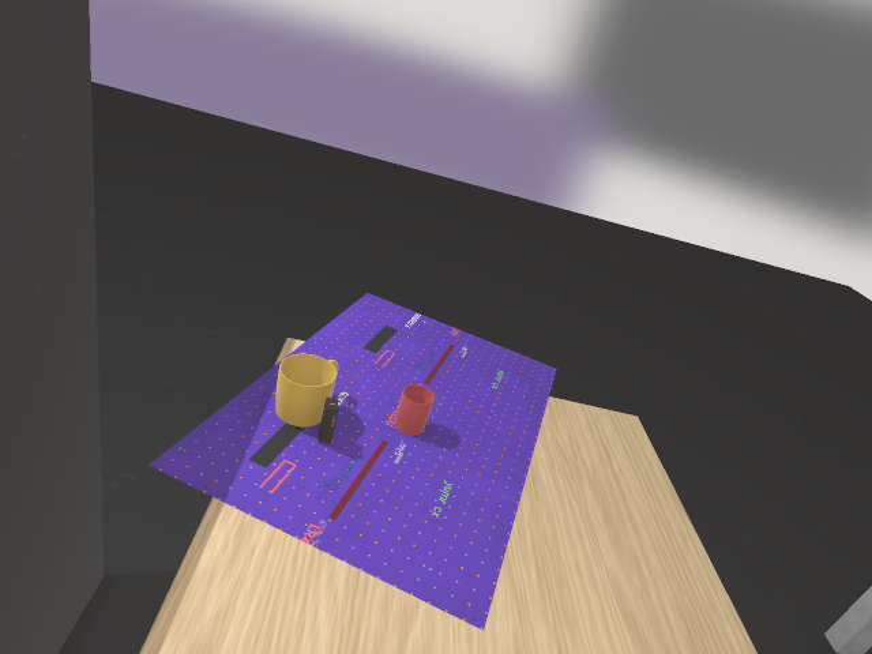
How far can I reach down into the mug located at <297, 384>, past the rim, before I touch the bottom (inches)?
Roughly 2.5 inches

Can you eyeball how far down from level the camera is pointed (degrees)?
Roughly 28 degrees

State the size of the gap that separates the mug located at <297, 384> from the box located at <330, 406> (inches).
Roughly 0.3 inches

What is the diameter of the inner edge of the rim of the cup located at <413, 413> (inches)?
Roughly 1.7 inches

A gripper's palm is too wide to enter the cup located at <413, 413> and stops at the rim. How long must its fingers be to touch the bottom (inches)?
Roughly 2.1 inches

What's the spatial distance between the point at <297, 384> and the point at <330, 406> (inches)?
Roughly 1.9 inches

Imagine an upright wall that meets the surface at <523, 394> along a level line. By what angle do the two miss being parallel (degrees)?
Roughly 90 degrees

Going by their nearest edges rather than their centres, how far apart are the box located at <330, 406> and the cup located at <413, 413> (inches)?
Roughly 3.6 inches

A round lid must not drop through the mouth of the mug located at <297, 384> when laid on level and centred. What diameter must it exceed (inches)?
Roughly 2.8 inches

